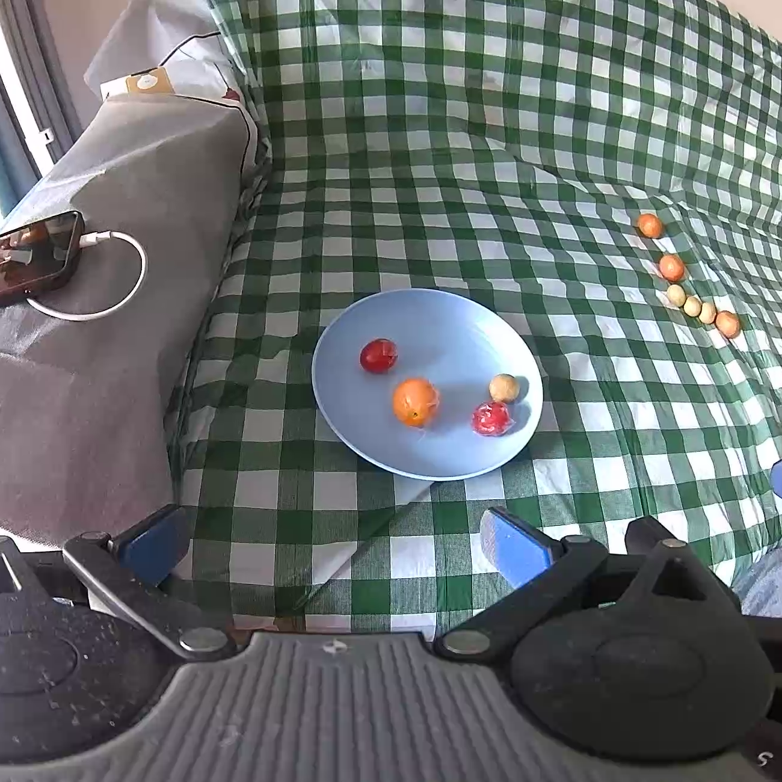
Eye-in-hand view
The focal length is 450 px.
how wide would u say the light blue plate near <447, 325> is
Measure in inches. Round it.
approximately 8 inches

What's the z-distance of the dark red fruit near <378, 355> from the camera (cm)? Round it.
approximately 37 centimeters

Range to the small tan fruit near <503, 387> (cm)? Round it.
approximately 36 centimeters

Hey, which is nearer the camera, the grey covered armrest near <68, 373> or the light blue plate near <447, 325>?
the grey covered armrest

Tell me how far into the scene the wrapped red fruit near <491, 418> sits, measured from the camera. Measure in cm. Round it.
approximately 34 centimeters

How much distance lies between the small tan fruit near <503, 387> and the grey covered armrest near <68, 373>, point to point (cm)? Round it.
approximately 33 centimeters

